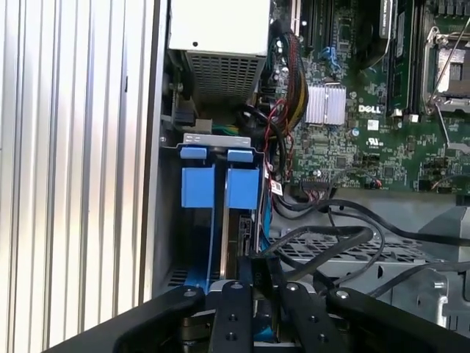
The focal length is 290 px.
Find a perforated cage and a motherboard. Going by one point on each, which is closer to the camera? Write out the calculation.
Perforated cage: at (224, 77), depth ≈ 22.6 cm
Motherboard: at (410, 145), depth ≈ 33.6 cm
Comparison: 22.6 < 33.6
Closer to the camera: perforated cage
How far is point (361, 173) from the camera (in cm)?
33.5
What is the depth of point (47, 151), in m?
0.332
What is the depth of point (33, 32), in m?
0.330
